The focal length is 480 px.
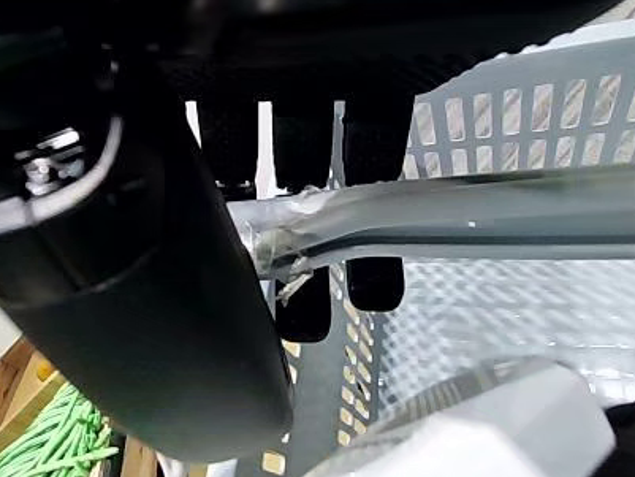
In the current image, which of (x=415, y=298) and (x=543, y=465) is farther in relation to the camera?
(x=415, y=298)

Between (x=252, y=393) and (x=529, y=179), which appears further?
(x=529, y=179)

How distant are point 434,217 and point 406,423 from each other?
0.138ft

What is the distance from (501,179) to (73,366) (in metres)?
0.087

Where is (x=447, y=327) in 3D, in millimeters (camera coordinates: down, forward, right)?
(69, 387, 100)

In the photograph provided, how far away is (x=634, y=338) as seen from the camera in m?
0.344

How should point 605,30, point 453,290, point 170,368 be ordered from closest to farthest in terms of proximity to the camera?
point 170,368, point 605,30, point 453,290

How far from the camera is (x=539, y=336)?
364mm

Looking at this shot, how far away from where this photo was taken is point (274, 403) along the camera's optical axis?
77 mm

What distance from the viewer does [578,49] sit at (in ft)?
0.903

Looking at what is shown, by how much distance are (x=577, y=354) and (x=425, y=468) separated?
30.5 centimetres

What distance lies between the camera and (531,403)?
99mm

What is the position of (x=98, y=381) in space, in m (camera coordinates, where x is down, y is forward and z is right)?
(0.019, 0.060, -0.029)

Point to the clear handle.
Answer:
[504,213]

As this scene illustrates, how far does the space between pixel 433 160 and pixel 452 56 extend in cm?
28.1

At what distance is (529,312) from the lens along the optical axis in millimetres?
373

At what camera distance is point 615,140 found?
31.2cm

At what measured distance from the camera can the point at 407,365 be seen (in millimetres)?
381
